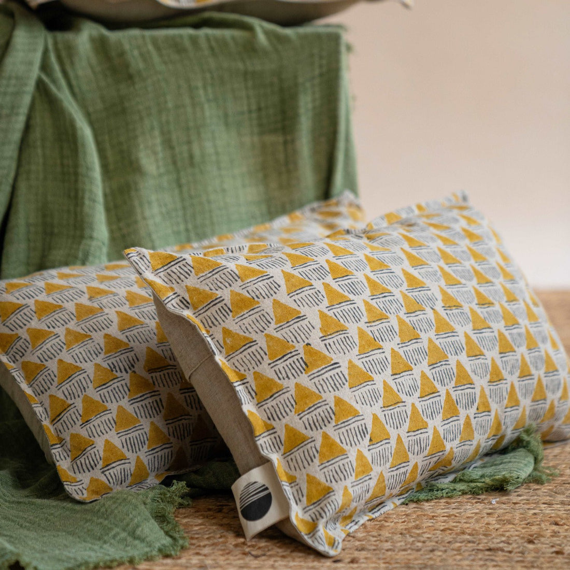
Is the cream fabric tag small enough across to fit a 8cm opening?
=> Yes
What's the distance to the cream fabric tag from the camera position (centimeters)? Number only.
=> 74.1
